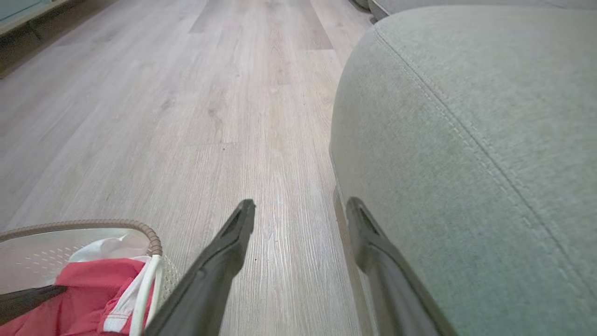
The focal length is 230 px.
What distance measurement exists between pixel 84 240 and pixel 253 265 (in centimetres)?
26.6

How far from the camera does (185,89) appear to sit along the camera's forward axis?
867mm

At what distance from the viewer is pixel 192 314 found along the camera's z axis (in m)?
0.064

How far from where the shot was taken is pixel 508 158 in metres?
0.132

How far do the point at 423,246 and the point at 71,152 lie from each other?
2.940 feet

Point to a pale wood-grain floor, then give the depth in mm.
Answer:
(224, 121), 730 mm

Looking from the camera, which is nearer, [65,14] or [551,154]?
[551,154]

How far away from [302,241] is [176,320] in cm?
41.5

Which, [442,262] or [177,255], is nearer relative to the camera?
[442,262]

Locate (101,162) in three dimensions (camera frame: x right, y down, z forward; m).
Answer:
(-0.537, -0.014, 0.623)

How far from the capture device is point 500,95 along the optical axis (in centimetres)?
15.5

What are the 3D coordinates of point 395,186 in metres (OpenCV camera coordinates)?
(0.087, 0.017, 0.207)

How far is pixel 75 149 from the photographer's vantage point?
0.662m

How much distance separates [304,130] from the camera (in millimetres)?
693

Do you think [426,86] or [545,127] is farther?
[426,86]

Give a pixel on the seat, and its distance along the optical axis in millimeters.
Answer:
[466,140], 153 millimeters

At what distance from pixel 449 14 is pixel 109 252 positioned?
0.540 metres

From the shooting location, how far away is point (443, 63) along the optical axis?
196mm

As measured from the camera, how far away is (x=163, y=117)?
0.750m
